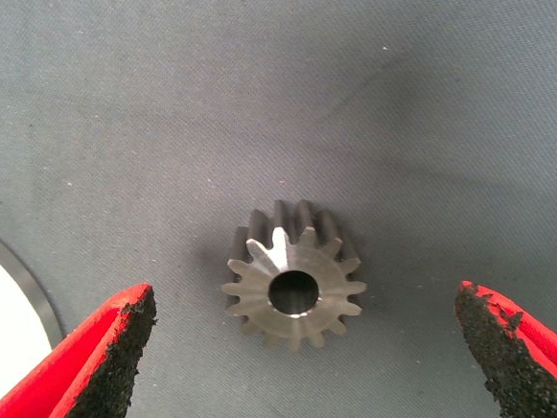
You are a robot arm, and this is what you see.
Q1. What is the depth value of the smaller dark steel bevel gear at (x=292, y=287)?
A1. 123 mm

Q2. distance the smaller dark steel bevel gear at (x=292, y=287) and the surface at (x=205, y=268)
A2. 34 mm

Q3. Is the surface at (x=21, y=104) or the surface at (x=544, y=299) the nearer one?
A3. the surface at (x=21, y=104)

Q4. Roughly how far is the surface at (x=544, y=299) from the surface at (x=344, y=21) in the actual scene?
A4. 127 mm

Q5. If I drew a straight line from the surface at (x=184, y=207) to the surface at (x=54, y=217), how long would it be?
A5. 45 mm

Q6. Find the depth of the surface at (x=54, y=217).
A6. 126 mm

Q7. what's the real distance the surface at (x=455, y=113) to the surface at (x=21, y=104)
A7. 141 mm

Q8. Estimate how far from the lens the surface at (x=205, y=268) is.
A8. 134 mm

